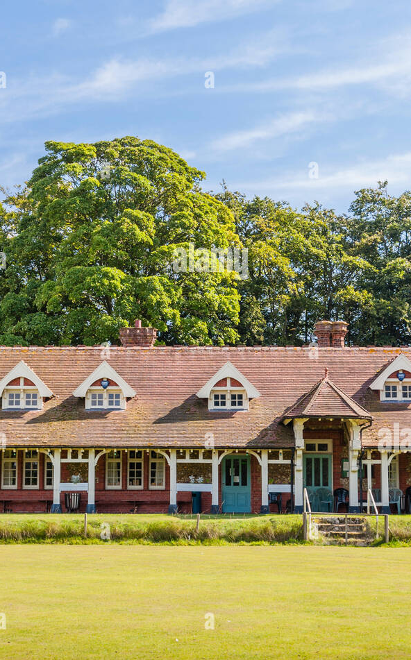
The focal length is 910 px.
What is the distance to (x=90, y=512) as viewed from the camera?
31.8m

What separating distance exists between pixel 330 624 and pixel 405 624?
96 cm

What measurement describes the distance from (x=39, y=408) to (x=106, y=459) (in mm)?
3131

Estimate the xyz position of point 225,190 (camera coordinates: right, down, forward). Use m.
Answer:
(1.17, -7.96, 51.56)

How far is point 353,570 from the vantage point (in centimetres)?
1772

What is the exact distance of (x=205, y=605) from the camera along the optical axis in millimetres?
13209

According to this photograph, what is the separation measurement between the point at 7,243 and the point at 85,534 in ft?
79.3

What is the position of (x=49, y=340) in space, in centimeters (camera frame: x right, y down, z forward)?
(-705, 47, 4122)

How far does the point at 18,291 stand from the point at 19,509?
1484cm

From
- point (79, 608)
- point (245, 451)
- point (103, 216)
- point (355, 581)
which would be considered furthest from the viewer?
point (103, 216)

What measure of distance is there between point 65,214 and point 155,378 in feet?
35.2

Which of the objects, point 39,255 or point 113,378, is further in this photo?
point 39,255

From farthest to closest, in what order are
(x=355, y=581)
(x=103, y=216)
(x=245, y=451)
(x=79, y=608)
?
(x=103, y=216)
(x=245, y=451)
(x=355, y=581)
(x=79, y=608)

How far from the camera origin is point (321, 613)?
12.5 m

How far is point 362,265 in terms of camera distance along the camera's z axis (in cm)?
4698

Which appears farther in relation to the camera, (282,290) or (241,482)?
(282,290)

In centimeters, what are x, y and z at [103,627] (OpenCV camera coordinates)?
(-127, 370, 1151)

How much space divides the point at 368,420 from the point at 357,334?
17.4m

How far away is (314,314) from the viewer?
162 feet

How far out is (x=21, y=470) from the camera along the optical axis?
33.5 m

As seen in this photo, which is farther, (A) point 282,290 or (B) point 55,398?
(A) point 282,290

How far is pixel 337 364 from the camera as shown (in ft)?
118

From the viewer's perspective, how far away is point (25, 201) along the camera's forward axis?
47292 mm
